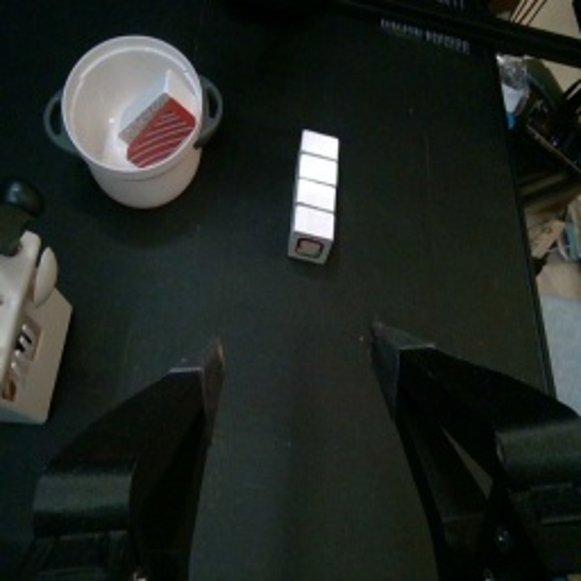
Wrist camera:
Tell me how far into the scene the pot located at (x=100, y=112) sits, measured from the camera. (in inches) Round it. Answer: Its depth is about 13 in.
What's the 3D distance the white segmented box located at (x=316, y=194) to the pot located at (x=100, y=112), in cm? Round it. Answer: Straight line: 21 cm.
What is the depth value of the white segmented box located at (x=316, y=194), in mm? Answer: Roughly 324 mm.
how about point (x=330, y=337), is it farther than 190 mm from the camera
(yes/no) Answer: Yes
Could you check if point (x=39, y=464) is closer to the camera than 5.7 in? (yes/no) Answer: No
